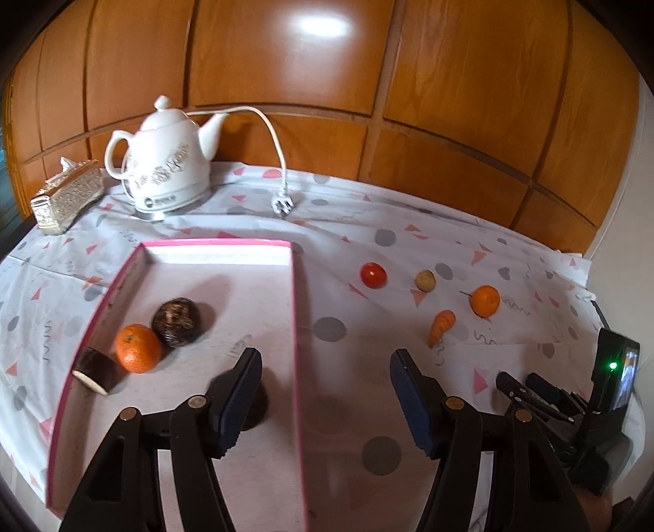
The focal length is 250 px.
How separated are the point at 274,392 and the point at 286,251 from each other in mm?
148

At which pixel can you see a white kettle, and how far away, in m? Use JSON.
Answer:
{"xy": [163, 167], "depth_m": 0.282}

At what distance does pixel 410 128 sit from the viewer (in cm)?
38.0

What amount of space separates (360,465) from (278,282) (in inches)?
7.37

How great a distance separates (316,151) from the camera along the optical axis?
42.5 cm

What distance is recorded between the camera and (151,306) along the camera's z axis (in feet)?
0.681

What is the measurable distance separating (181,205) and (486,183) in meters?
0.582

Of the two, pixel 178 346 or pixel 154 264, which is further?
pixel 154 264

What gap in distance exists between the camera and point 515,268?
358 millimetres

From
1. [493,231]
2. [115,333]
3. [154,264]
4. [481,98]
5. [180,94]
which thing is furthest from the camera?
[493,231]

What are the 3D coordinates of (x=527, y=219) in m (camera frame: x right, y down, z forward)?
(0.493, -0.158, 0.448)

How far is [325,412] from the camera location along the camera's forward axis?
16.9 centimetres

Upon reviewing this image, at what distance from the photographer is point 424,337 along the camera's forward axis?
24.0cm

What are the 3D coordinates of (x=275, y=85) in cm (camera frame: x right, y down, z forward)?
(-8.8, -35.7, 33.9)

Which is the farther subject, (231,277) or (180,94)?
(180,94)

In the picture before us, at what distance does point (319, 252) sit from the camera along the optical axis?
0.304 metres

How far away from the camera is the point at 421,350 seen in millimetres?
227

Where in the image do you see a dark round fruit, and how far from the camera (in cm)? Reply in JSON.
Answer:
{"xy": [176, 321], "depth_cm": 17.5}

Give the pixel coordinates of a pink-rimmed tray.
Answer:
(290,327)

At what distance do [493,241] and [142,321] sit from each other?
59.5 centimetres
